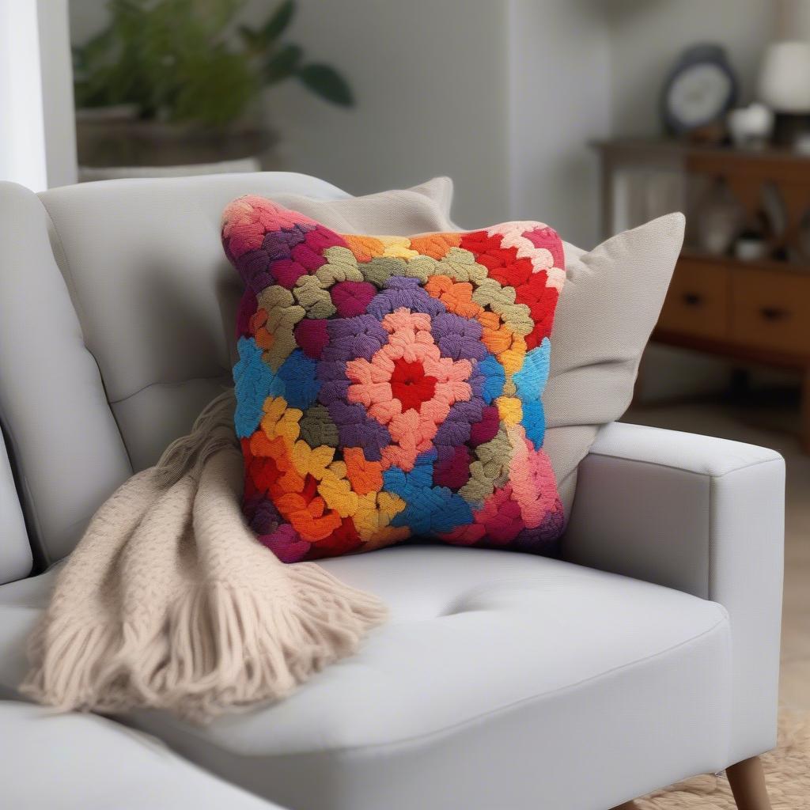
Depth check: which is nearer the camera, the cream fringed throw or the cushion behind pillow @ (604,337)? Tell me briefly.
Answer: The cream fringed throw.
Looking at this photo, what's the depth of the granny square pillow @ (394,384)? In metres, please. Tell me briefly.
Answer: Estimated at 2.33 metres.
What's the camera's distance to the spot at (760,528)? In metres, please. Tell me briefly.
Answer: Estimated at 2.36 metres.
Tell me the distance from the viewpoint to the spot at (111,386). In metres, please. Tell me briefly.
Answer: I'd estimate 2.54 metres.
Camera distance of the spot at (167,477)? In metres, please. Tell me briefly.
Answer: It's 2.46 metres away.
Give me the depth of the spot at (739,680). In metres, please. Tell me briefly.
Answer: The spot at (739,680) sits about 2.36 metres away.
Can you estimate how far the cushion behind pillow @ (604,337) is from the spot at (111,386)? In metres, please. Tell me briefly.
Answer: Roughly 0.66 metres.
